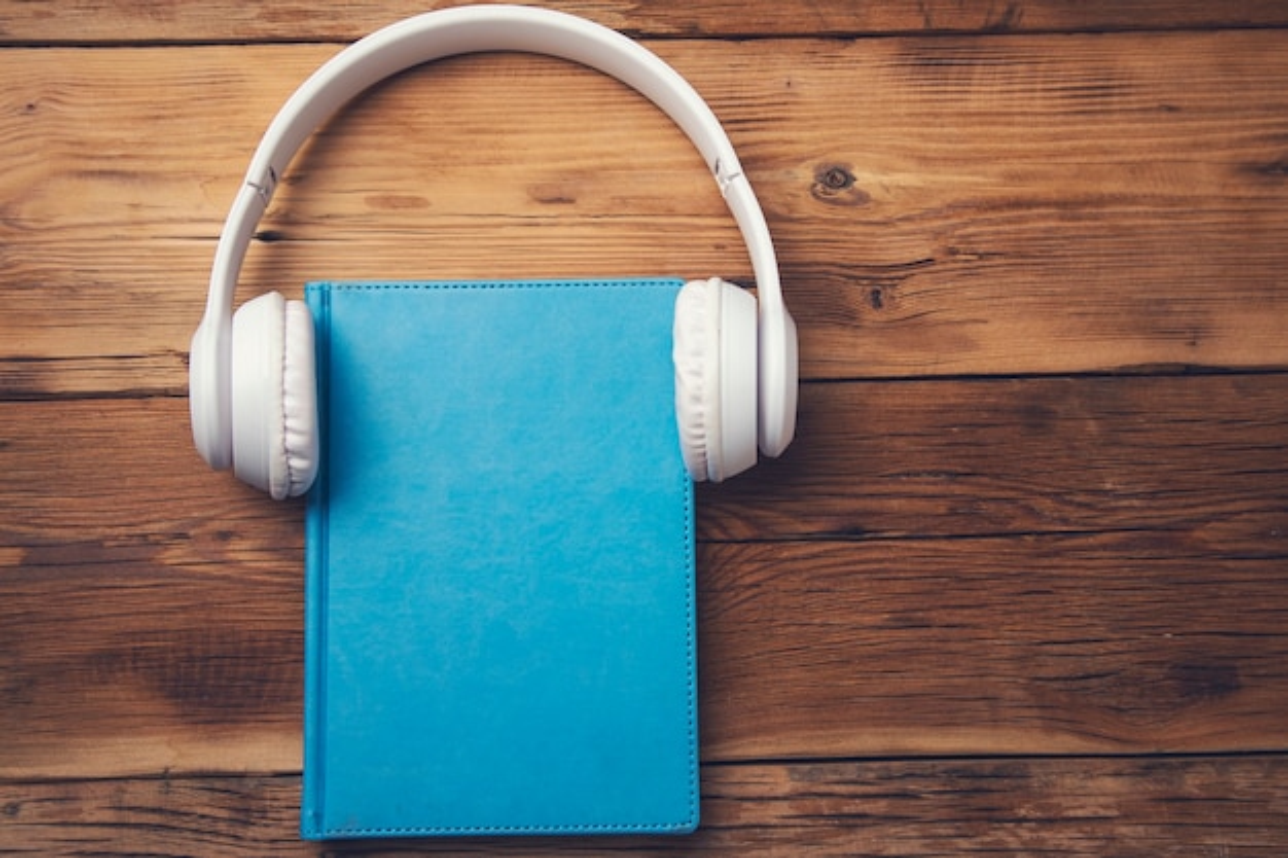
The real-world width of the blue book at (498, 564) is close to 5.9 inches.
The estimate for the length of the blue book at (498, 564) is 8.4 inches.
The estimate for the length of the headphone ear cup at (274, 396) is 2.9 inches.
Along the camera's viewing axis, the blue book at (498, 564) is 27.3 inches out.
